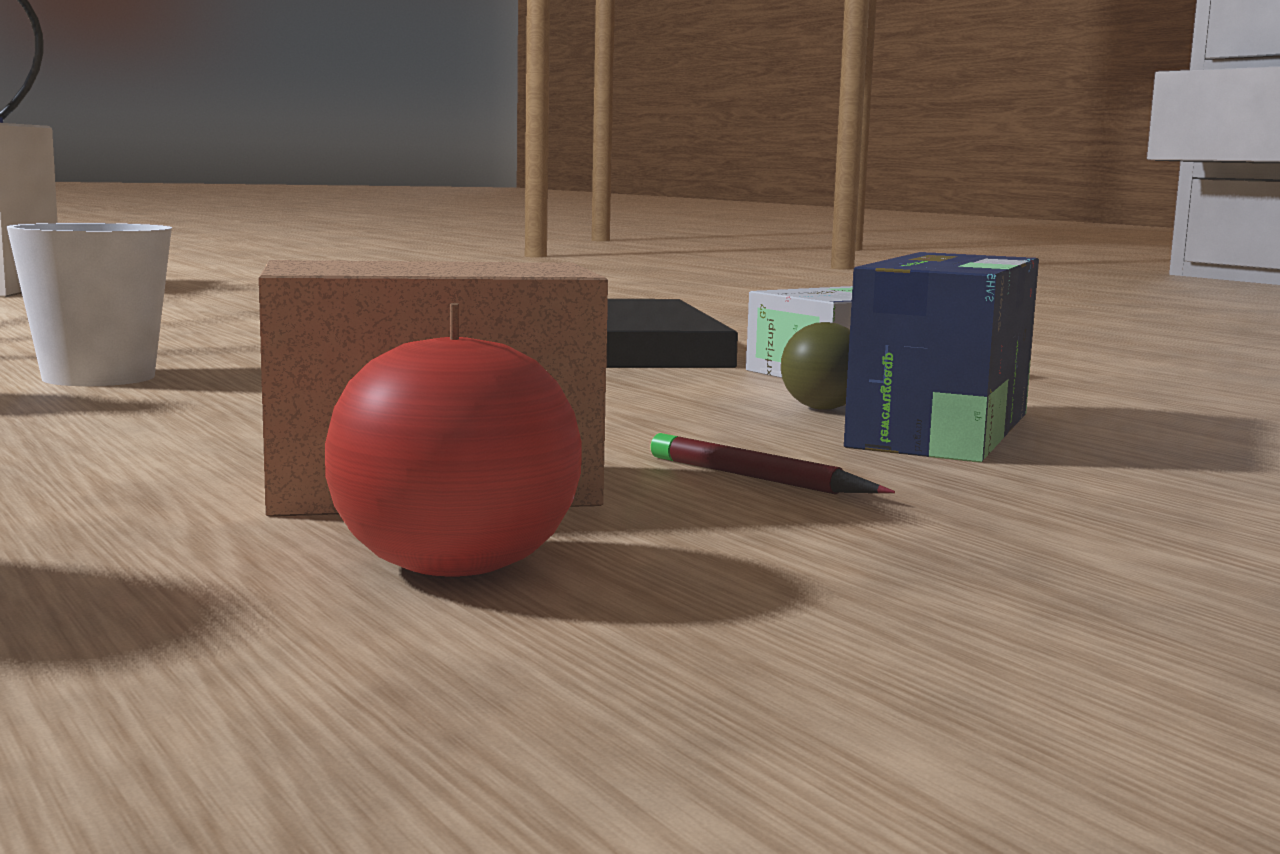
Operator: If you measured straight from the box near column 939, row 353 to the cup near column 93, row 298 with a ruler, what would you get?
[a] 21.0 centimeters [b] 10.6 centimeters [c] 5.4 centimeters [d] 41.5 centimeters
Robot: [d]
Operator: I need to know: is the ball near column 817, row 365 nearer the camera than the box near column 939, row 353 is?
[a] No [b] Yes
Robot: [a]
Operator: Is the pen near column 762, row 465 less than 20 centimeters from the camera?
[a] No [b] Yes
Robot: [a]
Operator: Is point column 880, row 253 out past 100 centimeters from the camera?
[a] Yes [b] No
Robot: [a]
Operator: The cup near column 93, row 298 is how far from the camera?
[a] 14.2 centimeters [b] 67.2 centimeters [c] 30.9 centimeters
Robot: [b]
Operator: Which of the two, point column 858, row 140 or point column 708, row 803, is further from the camera?
[a] point column 708, row 803 [b] point column 858, row 140
Robot: [b]
Operator: Find the distance between point column 117, row 778 and the camera.
[a] 26.0 centimeters [b] 5.9 centimeters [c] 12.4 centimeters
Robot: [a]
Operator: If I drew a straight line from point column 862, row 362 to the ball near column 817, row 365, how long would it be?
[a] 7.7 centimeters [b] 16.5 centimeters
Robot: [a]
